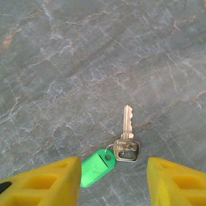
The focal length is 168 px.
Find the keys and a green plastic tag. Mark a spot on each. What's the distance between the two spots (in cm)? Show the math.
Keys: pixel (126, 128), depth ≈ 16.0 cm
Green plastic tag: pixel (97, 166), depth ≈ 15.9 cm
Difference across the image ≈ 4.5 cm
Depth difference = 16.0 − 15.9 = 0.1 cm
Total distance = √(difference across the image² + depth difference²) = √(4.5² + 0.1²) = 4.5 cm
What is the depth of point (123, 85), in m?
0.16
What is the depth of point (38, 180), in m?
0.07
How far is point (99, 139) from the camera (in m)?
0.17
